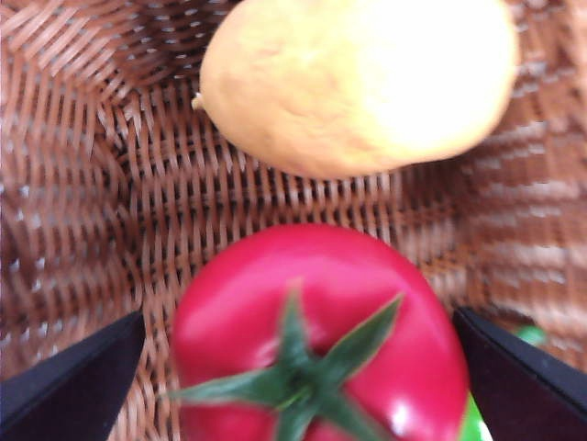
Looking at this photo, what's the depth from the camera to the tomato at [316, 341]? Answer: 9.8 centimetres
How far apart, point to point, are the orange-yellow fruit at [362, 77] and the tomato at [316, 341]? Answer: 6.6 centimetres
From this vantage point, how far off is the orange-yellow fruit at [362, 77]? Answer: 10.5 centimetres
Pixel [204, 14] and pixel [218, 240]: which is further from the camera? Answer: pixel [218, 240]
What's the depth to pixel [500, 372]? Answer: 9.6 centimetres
